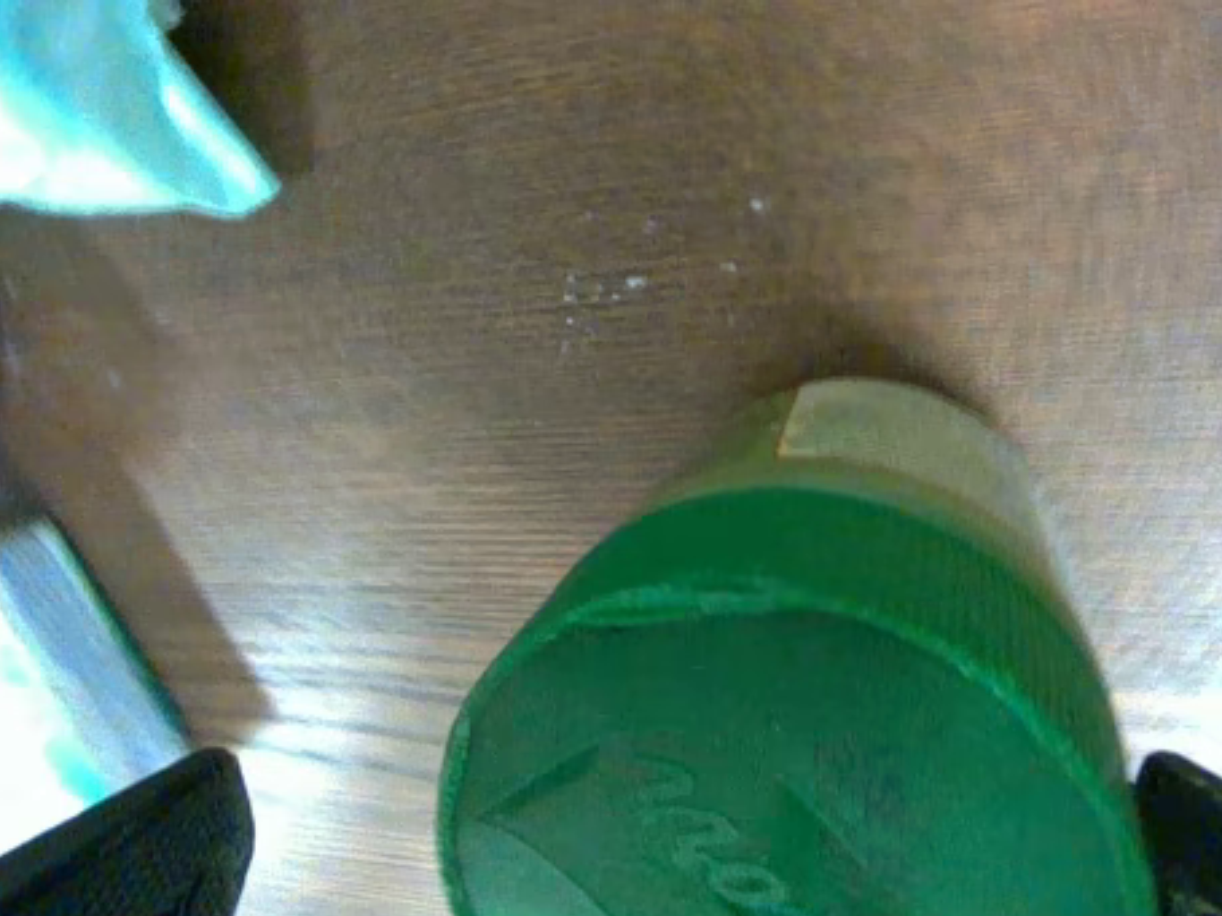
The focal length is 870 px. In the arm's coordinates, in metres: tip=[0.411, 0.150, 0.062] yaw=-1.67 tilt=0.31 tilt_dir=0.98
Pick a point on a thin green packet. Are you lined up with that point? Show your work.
Thin green packet: at (25, 103)
Where the gripper would land: (675, 800)
Error right in the image ≈ -0.117 m
Error up in the image ≈ 0.079 m
Image right, in the arm's axes = (cos(yaw), sin(yaw)) = (cos(-1.67), sin(-1.67)) = (-0.099, -0.995)
Image up, in the arm's axes = (-sin(yaw), cos(yaw)) = (0.995, -0.099)
Move = error right × image right + error up × image up = -0.117 × (-0.099, -0.995) + 0.079 × (0.995, -0.099) = (0.090, 0.109) m
Goal = tip + move = (0.411, 0.150) + (0.090, 0.109) = (0.501, 0.259) m
Length of the move = √(0.090² + 0.109²) = 0.141 m
Lined up (within 0.02 m)? 0.141 ≥ 0.02, so no
